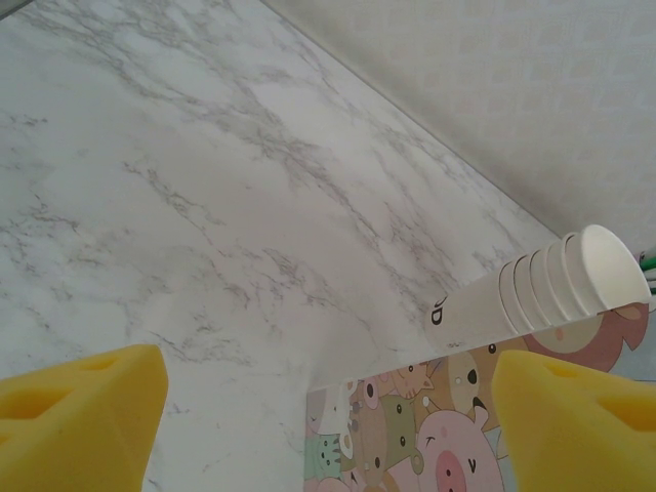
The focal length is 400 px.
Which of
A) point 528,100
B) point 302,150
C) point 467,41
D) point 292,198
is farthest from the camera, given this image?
point 528,100

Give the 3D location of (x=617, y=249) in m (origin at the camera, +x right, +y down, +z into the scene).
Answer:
(0.248, 0.004, 0.335)

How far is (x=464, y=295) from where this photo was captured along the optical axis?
40.1 centimetres

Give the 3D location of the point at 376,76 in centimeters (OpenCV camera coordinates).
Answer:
(7.5, -25.0, 58.9)

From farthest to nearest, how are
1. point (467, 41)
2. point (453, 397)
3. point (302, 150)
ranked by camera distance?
point (467, 41) → point (302, 150) → point (453, 397)

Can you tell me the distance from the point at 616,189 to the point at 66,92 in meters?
0.75

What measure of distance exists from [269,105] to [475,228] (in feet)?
1.10

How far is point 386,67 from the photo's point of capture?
0.58 metres

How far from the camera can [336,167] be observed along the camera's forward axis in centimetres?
47.3

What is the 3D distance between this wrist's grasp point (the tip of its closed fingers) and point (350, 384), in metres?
0.21

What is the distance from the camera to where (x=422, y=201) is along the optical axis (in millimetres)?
536

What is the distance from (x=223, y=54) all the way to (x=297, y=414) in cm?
38.6

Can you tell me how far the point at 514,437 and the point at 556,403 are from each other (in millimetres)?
20

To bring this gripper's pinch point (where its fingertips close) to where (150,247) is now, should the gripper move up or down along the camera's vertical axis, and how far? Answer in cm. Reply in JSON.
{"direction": "up", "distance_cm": 2.8}

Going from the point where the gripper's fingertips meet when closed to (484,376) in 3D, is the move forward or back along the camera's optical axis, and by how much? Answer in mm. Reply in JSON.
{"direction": "forward", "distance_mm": 98}

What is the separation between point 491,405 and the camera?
186mm

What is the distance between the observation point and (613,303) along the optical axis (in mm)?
294

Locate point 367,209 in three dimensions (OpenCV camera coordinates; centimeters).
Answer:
(4.9, -4.2, 47.1)

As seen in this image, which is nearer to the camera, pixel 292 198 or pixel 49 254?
pixel 49 254

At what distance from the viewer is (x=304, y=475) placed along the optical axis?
31.2 centimetres

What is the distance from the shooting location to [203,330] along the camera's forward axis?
31.6 cm

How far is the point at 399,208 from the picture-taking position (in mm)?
503

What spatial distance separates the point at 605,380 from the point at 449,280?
17.17 inches

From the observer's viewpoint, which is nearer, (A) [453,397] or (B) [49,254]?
(A) [453,397]

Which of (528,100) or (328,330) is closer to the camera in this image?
(328,330)

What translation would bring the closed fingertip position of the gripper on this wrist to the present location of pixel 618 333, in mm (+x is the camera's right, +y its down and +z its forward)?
(109, 4, 54)

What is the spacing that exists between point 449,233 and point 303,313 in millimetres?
264
